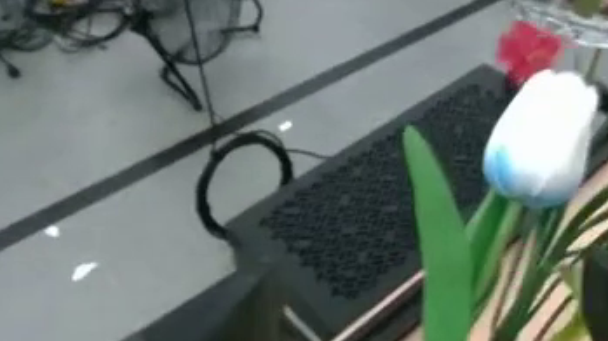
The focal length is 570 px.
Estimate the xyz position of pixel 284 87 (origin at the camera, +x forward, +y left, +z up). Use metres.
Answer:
(1.940, 0.058, 0.280)

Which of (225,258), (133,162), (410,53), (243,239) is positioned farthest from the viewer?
(410,53)

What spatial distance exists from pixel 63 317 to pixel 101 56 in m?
1.075

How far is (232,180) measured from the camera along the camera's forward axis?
63.20 inches

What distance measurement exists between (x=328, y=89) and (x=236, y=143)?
0.631 metres

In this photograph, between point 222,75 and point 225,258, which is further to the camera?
point 222,75

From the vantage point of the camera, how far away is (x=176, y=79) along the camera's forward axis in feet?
6.494

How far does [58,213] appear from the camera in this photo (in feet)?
5.267

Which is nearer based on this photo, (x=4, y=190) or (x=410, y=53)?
(x=4, y=190)

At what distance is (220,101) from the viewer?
1.903 m

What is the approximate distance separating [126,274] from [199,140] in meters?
0.499

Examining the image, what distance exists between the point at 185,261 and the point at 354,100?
0.779 m

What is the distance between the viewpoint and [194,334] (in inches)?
2.96

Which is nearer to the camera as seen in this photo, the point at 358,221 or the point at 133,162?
the point at 358,221

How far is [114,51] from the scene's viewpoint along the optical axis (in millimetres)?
2147

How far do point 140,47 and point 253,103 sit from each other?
21.63 inches

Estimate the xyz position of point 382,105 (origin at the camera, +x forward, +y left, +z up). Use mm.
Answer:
(1853, -264, 216)

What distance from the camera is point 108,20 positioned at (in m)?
2.293

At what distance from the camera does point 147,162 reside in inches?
67.75

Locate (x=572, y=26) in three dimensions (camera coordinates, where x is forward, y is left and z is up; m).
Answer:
(0.202, -0.102, 0.055)

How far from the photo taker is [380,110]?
6.007 feet

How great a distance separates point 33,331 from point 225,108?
85.2 centimetres

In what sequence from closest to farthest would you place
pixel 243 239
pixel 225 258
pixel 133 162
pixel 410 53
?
pixel 243 239
pixel 225 258
pixel 133 162
pixel 410 53
